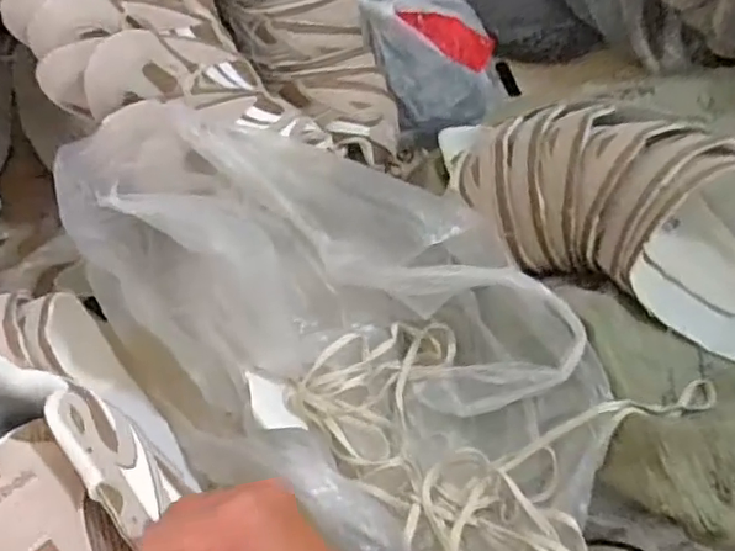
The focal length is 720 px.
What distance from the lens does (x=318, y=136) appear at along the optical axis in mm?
741

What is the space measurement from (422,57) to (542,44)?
0.653 feet

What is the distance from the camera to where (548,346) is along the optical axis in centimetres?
69.1

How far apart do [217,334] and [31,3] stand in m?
0.36

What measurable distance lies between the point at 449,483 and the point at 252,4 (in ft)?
1.80

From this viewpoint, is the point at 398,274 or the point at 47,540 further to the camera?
the point at 398,274

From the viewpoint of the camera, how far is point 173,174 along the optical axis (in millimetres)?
643

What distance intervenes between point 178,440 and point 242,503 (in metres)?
0.45

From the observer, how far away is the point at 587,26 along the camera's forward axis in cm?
101.1

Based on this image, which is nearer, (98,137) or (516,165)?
(98,137)

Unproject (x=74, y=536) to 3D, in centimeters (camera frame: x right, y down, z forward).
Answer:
(-12.7, 11.4, 29.4)

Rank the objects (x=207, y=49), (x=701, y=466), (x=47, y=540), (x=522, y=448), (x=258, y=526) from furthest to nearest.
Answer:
1. (x=207, y=49)
2. (x=522, y=448)
3. (x=701, y=466)
4. (x=47, y=540)
5. (x=258, y=526)

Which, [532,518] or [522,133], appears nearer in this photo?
[532,518]

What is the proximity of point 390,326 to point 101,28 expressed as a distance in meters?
0.40

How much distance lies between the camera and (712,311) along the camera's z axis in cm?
75.6

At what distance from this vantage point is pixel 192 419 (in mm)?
694

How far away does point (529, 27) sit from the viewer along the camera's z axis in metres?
1.01

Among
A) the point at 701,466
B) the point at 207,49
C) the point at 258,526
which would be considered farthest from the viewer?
the point at 207,49

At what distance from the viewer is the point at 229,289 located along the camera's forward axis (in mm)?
597

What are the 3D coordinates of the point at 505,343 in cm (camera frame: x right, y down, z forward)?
(13.0, 6.6, 71.4)

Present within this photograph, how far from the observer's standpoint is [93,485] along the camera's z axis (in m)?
0.30

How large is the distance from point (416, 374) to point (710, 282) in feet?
1.00

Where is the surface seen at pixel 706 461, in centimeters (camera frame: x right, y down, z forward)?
(26.6, 14.9, 60.6)
